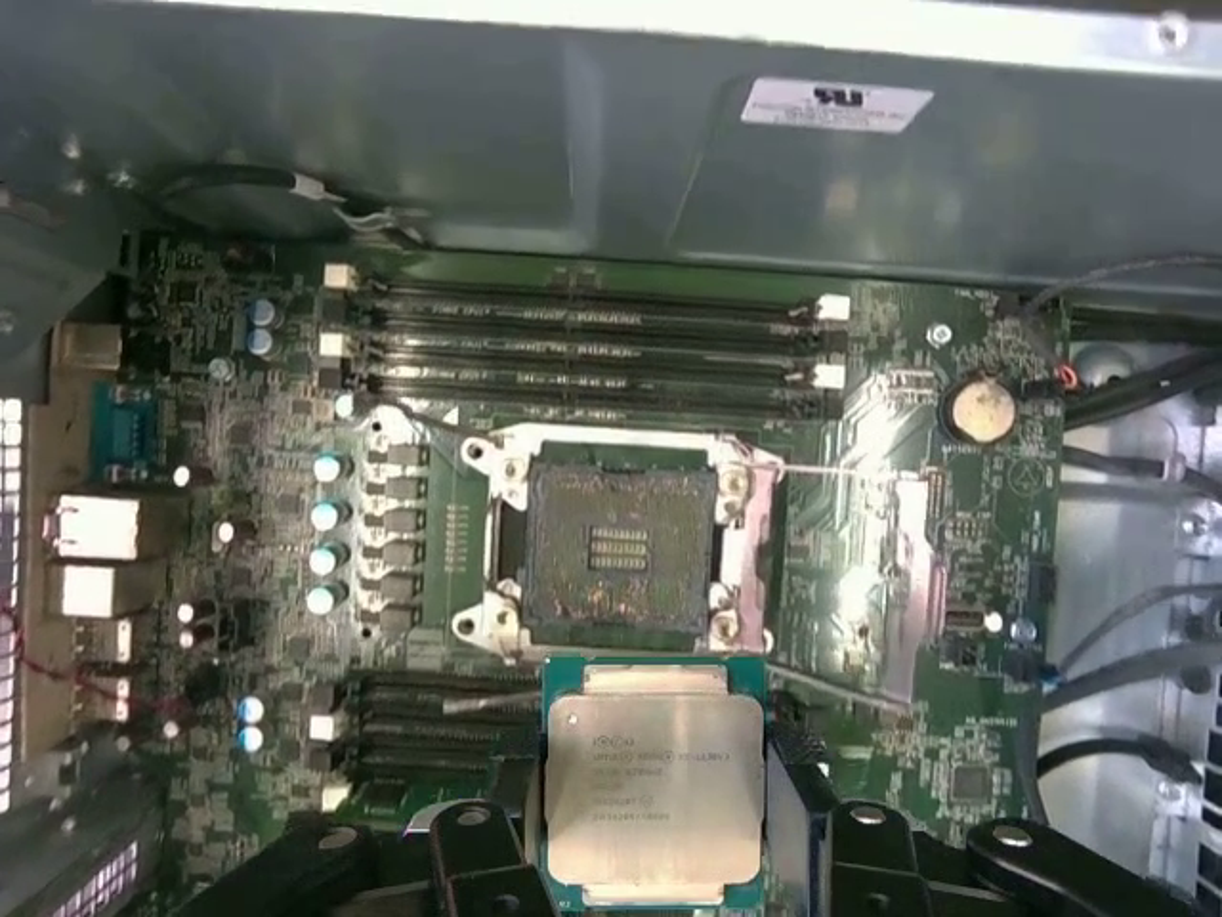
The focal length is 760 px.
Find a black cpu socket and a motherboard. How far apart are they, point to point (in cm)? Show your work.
Black cpu socket: at (617, 539), depth ≈ 24.3 cm
Motherboard: at (451, 469), depth ≈ 24.3 cm
Gap in the image plane ≈ 5.8 cm
Depth gap = 24.3 − 24.3 = 0.0 cm
Straight-line distance = √(gap in the image plane² + depth gap²) = √(5.8² + 0.0²) = 5.8 cm
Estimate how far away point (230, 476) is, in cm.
24.2
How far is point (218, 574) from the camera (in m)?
0.24
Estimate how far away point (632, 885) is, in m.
0.15
